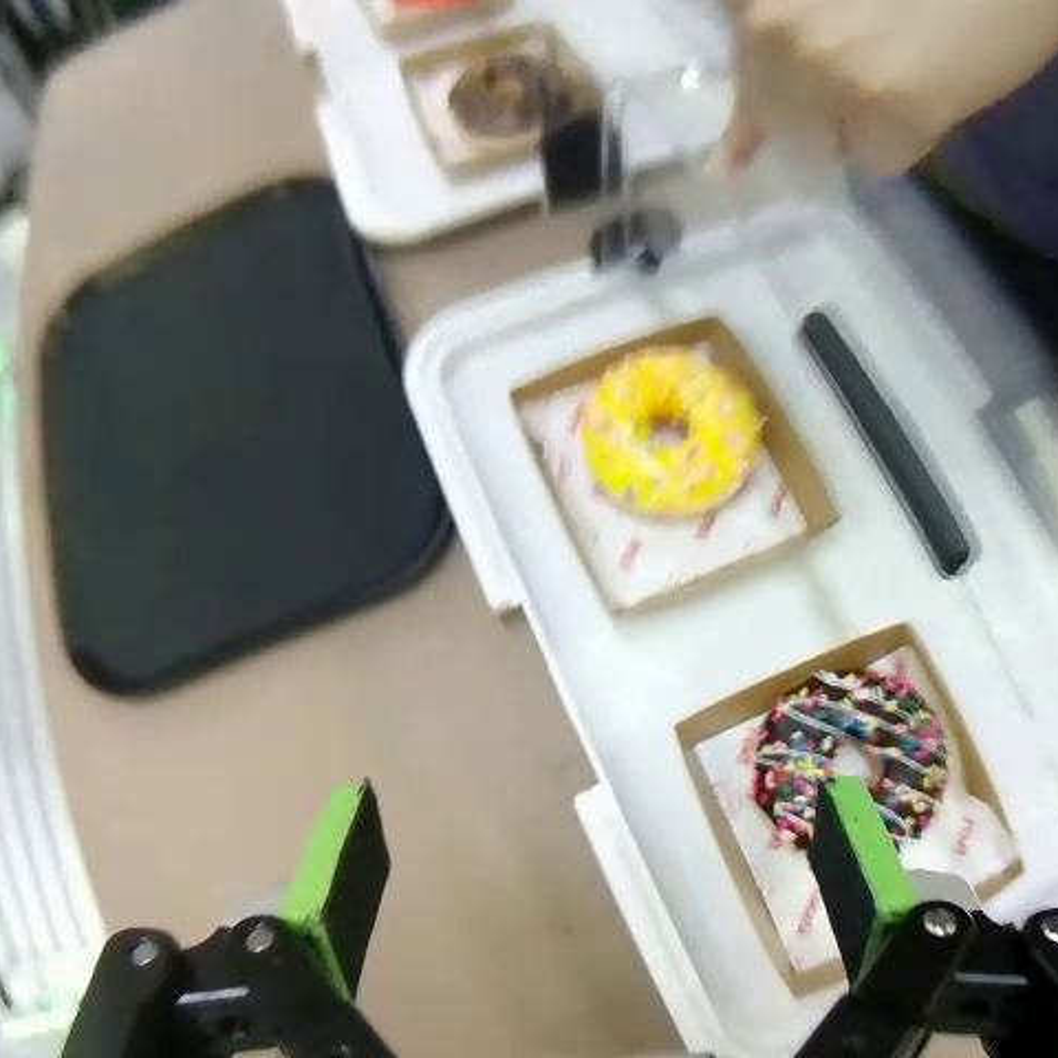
[request] Splitting the image down the middle and listing items per half, on which half's list, right or left, does the small square brown cardboard holder at 860,651 appear?
[reply] right
[request] Should the camera swing left or right to carry the small square brown cardboard holder at 860,651 away from the centre of the view?
[reply] left
